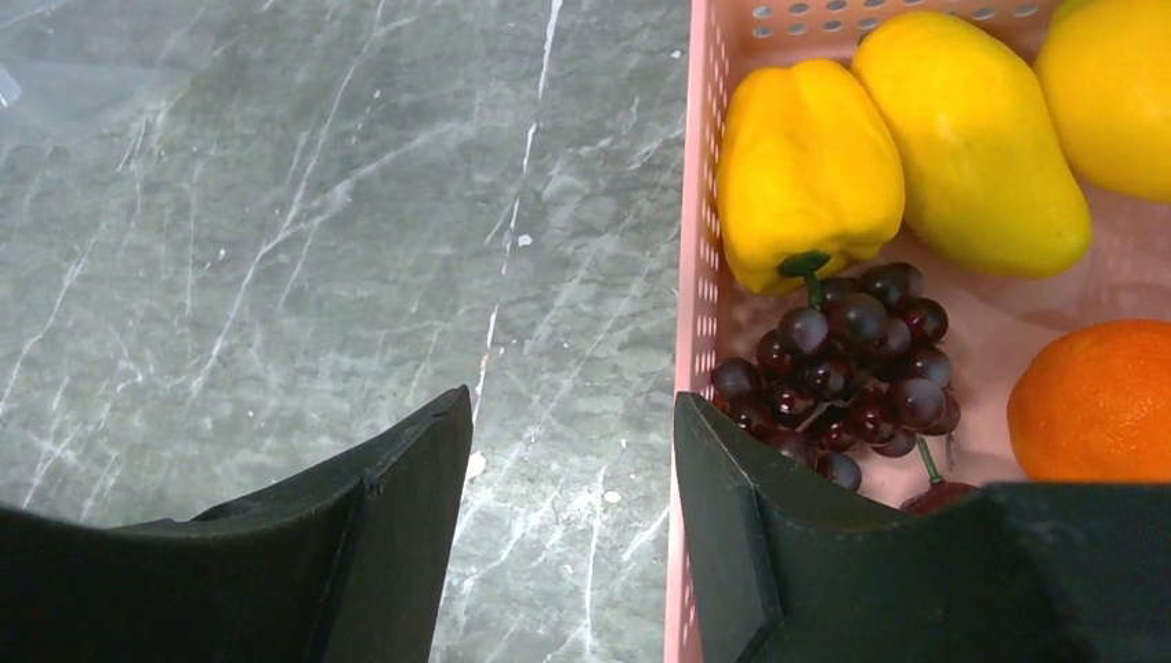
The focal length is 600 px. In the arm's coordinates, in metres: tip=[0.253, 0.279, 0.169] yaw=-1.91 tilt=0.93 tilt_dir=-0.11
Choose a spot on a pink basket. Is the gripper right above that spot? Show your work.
Pink basket: at (696, 278)
Spot straight below the gripper: (680, 373)
Offset right in the image ≈ 0.020 m
Offset up in the image ≈ 0.039 m
Image right, in the arm's axes = (cos(yaw), sin(yaw)) = (cos(-1.91), sin(-1.91)) = (-0.333, -0.943)
Image up, in the arm's axes = (-sin(yaw), cos(yaw)) = (0.943, -0.333)
Move = offset right * image right + offset up * image up = 0.020 * (-0.333, -0.943) + 0.039 * (0.943, -0.333) = (0.030, -0.032) m
New position = tip + move = (0.253, 0.279) + (0.030, -0.032) = (0.283, 0.247) m
Distance to move = sqrt(0.030^2 + (-0.032)^2) = 0.044 m
Lined up (within 0.02 m)? 0.044 >= 0.02, so no
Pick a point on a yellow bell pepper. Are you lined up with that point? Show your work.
Yellow bell pepper: at (808, 171)
Spot straight below the gripper: (680, 373)
Offset right in the image ≈ 0.059 m
Offset up in the image ≈ 0.078 m
Image right, in the arm's axes = (cos(yaw), sin(yaw)) = (cos(-1.91), sin(-1.91)) = (-0.333, -0.943)
Image up, in the arm's axes = (-sin(yaw), cos(yaw)) = (0.943, -0.333)
Move = offset right * image right + offset up * image up = 0.059 * (-0.333, -0.943) + 0.078 * (0.943, -0.333) = (0.054, -0.082) m
New position = tip + move = (0.253, 0.279) + (0.054, -0.082) = (0.307, 0.197) m
Distance to move = sqrt(0.054^2 + (-0.082)^2) = 0.098 m
Lined up (within 0.02 m)? 0.098 >= 0.02, so no
